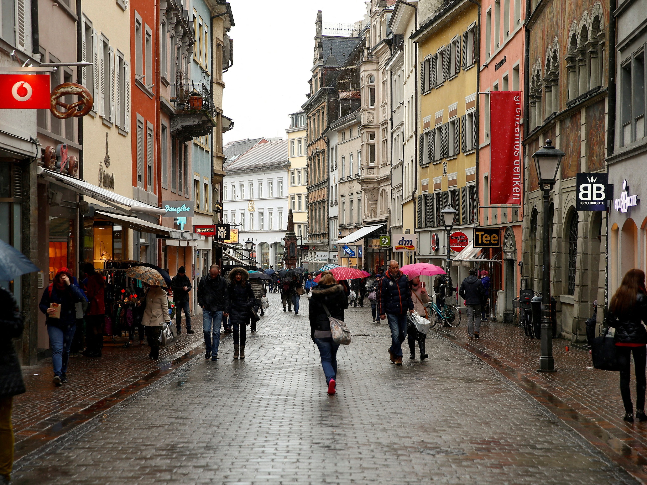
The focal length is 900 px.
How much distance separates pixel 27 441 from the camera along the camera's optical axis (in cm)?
889

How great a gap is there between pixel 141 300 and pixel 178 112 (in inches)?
634

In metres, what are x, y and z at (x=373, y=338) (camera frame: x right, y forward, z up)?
(1.29, 23.23, -2.48)

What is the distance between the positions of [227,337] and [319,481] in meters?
16.6

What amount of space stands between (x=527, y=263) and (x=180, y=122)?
46.8ft

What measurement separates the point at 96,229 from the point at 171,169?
39.0 feet

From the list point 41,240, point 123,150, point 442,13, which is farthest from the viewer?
point 442,13

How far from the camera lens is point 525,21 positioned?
2881 cm

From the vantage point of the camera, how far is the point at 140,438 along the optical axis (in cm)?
911

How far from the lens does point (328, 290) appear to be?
12.9 m

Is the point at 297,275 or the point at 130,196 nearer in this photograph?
the point at 130,196

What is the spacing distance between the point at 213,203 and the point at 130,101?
20410 millimetres

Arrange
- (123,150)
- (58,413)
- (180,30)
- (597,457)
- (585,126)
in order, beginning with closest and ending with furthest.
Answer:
(597,457)
(58,413)
(585,126)
(123,150)
(180,30)

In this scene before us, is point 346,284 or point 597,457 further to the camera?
point 346,284

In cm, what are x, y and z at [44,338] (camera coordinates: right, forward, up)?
(-532, 1704, -184)

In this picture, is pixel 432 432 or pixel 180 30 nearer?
pixel 432 432

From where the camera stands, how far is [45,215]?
17278mm

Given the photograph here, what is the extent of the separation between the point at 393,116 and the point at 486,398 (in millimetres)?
50365

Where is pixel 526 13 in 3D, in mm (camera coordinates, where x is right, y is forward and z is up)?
(6539, 28985, 7398)

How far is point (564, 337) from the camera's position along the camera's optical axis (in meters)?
22.4

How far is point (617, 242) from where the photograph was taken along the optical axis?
1889 cm

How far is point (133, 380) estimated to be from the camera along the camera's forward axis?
13.8 m

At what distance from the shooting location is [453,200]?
42529 millimetres
